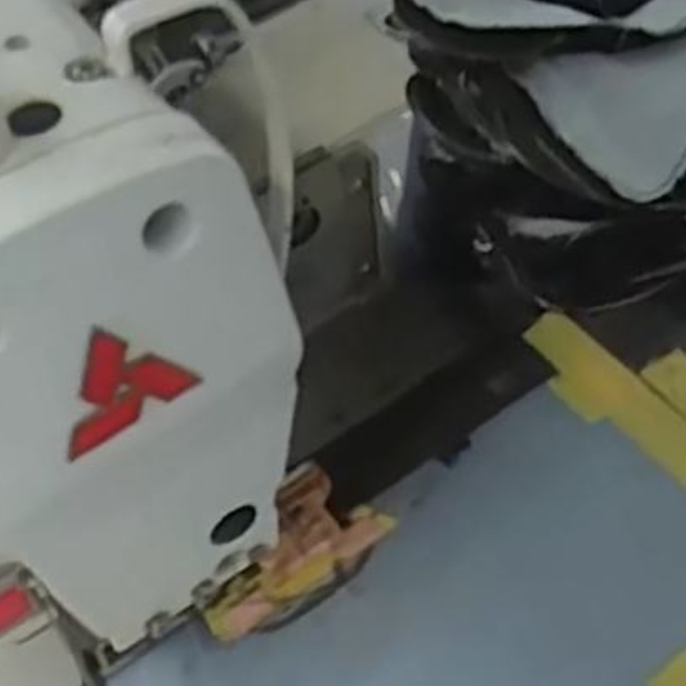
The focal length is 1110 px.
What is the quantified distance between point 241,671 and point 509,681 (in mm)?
106

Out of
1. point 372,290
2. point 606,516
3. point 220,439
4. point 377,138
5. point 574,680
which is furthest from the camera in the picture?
point 377,138

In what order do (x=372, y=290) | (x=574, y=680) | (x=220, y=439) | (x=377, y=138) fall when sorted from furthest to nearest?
(x=377, y=138) → (x=372, y=290) → (x=574, y=680) → (x=220, y=439)

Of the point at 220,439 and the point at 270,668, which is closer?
the point at 220,439

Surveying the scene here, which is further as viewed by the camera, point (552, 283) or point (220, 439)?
point (552, 283)

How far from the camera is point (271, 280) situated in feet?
0.942

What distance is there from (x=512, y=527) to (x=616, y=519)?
44mm

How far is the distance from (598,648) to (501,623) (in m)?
0.038

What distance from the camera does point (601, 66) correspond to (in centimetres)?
47.3

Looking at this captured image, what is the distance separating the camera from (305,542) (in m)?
0.444

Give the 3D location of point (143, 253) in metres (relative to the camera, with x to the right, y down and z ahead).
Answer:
(-0.046, -0.021, 0.257)

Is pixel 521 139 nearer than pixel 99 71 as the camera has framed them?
No

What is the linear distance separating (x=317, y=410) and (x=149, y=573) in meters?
0.155

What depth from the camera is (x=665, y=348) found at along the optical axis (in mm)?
532

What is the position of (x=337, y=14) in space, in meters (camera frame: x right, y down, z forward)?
(-0.004, -0.221, 0.746)

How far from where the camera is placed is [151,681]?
0.443 m

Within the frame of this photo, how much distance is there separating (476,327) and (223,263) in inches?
10.71

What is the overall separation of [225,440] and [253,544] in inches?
2.57

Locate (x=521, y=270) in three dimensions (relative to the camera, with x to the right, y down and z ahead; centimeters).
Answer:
(8.6, -3.5, 53.4)

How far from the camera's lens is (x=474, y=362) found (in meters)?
0.517

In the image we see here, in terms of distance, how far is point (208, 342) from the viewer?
0.933 ft

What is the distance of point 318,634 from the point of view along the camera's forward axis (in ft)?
1.472

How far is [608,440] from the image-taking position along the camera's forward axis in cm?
49.4
